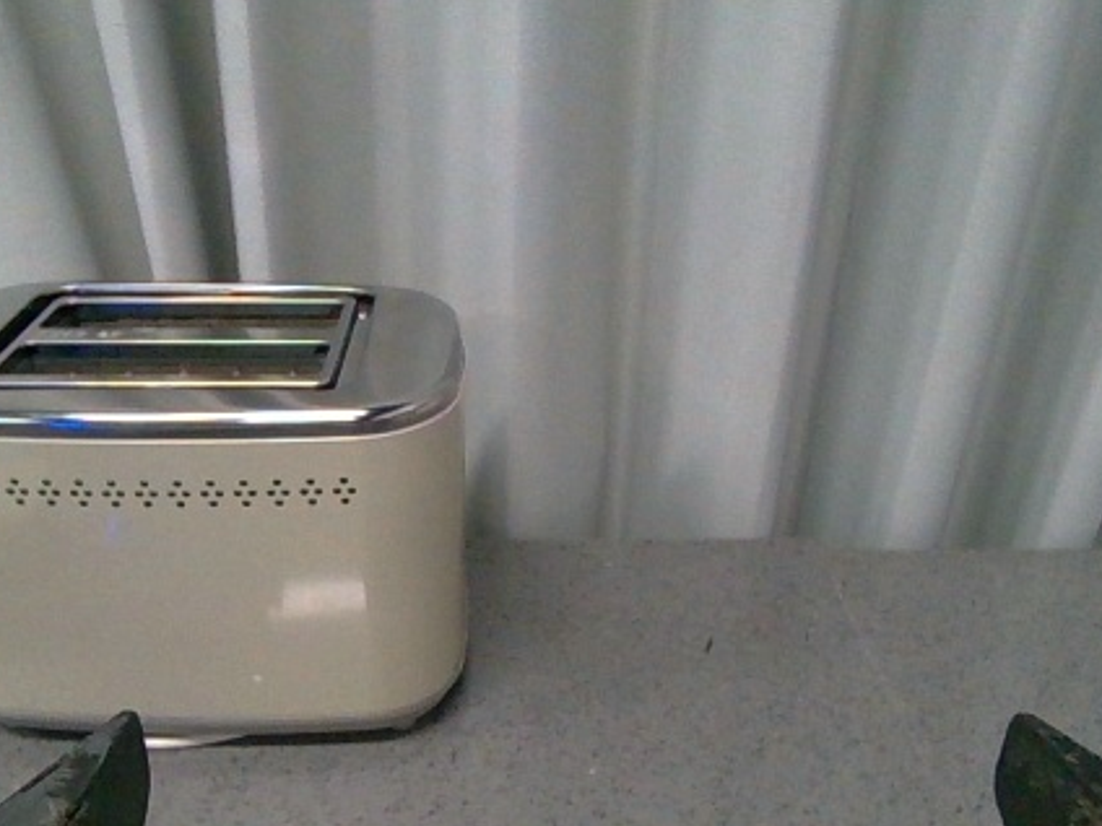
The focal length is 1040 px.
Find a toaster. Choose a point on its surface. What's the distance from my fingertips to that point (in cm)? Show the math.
Where the fingertips would meet: at (548, 742), depth ~ 10.0 cm
Toaster: at (193, 510), depth ~ 41.9 cm
Ahead = object depth - fingertip depth = 41.9 - 10.0 = 31.9 cm
Right of the fingertips ~ -11.8 cm
Down from the fingertips ~ -2.2 cm
Straight-line distance = sqrt(ahead**2 + right**2 + down**2) = sqrt(31.9**2 + (-11.8)**2 + (-2.2)**2) = 34.1 cm
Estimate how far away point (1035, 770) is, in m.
0.093
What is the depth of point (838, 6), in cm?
49.2
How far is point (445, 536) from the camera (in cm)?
46.2
